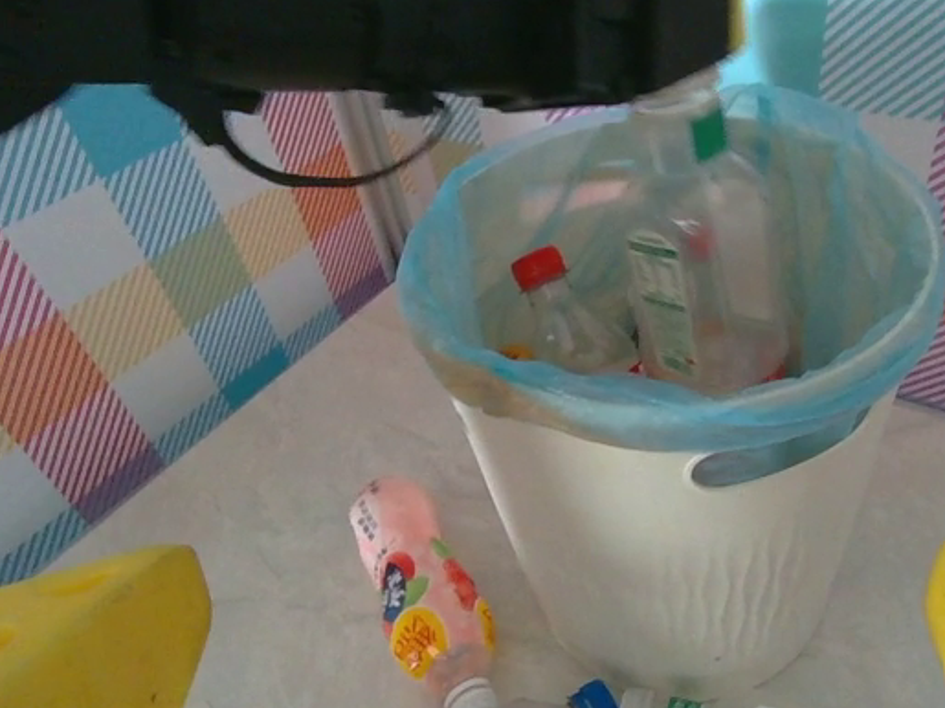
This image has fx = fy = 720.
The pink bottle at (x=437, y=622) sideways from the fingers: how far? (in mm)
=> 77 millimetres left
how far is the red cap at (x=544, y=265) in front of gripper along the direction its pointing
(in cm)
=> 31.3 centimetres
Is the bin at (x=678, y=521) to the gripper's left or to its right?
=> right
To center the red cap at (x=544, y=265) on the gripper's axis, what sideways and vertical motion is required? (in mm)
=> 8 millimetres left, then 87 millimetres down
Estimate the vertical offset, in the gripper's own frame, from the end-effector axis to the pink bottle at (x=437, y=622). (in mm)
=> 313 millimetres down
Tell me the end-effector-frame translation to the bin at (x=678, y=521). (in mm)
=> 52 millimetres right, then 150 millimetres down, then 174 millimetres forward
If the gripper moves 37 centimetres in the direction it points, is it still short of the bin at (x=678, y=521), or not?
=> no
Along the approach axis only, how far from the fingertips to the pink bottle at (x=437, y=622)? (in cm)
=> 25.8 centimetres
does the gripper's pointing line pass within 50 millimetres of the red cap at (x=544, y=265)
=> no
